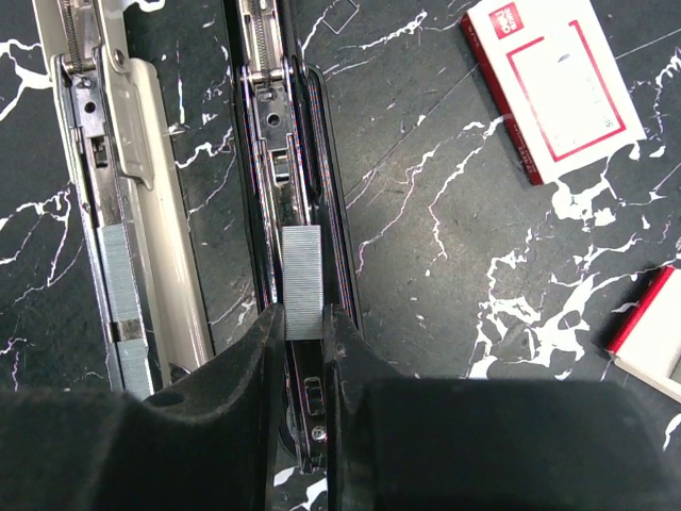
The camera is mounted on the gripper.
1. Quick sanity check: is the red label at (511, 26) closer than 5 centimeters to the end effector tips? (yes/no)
No
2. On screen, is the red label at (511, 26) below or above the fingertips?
Above
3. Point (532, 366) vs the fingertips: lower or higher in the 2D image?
Lower
